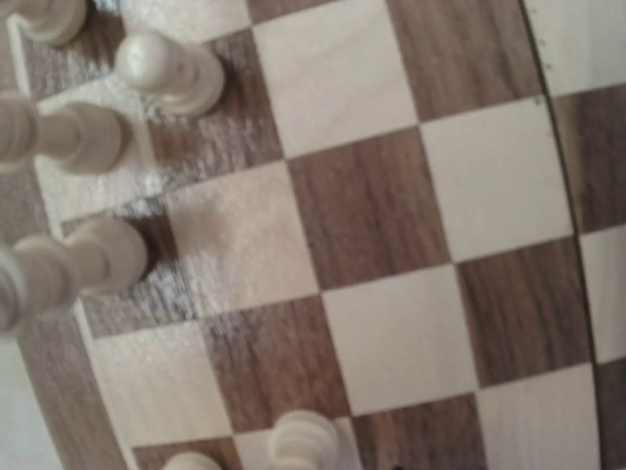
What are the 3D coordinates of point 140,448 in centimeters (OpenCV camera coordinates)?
(-4.5, 5.6, 12.2)

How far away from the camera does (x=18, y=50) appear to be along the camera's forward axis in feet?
0.37

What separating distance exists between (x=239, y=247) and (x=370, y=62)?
50 millimetres

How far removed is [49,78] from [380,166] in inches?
3.31

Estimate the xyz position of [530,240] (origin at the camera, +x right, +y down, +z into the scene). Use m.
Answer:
(0.048, 0.001, 0.103)

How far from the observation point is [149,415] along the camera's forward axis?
0.396 ft

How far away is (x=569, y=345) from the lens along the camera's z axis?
10.5 cm

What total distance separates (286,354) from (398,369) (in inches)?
1.02

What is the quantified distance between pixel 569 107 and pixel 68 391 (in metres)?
0.14

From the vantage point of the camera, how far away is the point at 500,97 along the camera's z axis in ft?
0.33

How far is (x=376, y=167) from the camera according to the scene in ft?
0.35

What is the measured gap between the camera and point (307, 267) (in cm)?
11.0

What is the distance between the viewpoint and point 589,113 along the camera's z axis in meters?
0.10

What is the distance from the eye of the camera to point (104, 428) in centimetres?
12.3

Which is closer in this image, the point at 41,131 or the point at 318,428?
the point at 41,131

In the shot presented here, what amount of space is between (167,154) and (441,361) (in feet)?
0.26

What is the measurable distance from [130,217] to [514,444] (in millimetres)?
106

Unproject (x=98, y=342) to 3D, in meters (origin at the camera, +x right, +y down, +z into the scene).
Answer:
(-0.053, 0.027, 0.120)

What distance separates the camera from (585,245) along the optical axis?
0.10 metres

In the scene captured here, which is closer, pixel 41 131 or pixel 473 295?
pixel 41 131

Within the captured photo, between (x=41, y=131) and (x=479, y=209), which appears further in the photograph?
(x=479, y=209)
